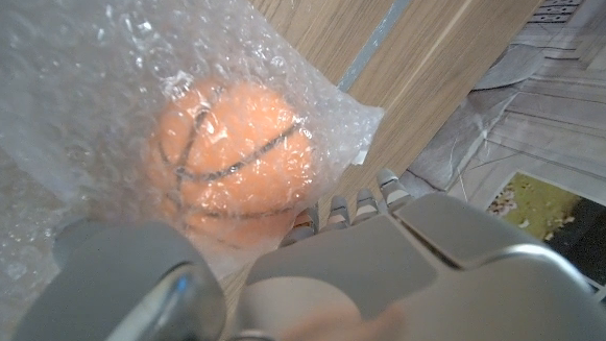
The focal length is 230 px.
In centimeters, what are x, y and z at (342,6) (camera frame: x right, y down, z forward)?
(3.5, -13.8, 21.8)

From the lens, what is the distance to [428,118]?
0.41 metres

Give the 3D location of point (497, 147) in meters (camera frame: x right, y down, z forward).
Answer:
(0.296, -0.032, 0.377)

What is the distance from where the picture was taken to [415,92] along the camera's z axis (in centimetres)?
35.1

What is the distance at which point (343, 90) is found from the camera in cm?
27.2

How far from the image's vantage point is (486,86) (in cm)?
42.5

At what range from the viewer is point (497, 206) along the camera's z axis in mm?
351

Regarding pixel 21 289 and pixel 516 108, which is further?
pixel 516 108

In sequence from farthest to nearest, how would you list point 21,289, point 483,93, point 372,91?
point 483,93 → point 372,91 → point 21,289

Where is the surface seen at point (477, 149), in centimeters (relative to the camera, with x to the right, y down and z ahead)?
(28.0, -3.1, 39.6)

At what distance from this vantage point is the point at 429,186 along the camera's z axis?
43.0 cm

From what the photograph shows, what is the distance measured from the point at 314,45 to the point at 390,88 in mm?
139

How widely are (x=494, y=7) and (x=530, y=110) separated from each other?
0.14 m

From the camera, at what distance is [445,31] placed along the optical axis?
0.32 metres

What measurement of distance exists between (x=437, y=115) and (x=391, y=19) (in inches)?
8.73

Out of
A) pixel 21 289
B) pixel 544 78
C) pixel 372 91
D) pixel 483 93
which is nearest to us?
pixel 21 289

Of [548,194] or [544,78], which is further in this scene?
[544,78]

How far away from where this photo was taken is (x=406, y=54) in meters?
0.30

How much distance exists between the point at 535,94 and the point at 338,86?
324 millimetres

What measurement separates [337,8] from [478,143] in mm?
326

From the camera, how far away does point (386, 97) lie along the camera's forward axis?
0.32 meters

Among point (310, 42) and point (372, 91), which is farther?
point (372, 91)

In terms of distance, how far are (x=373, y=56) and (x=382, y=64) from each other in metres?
0.02
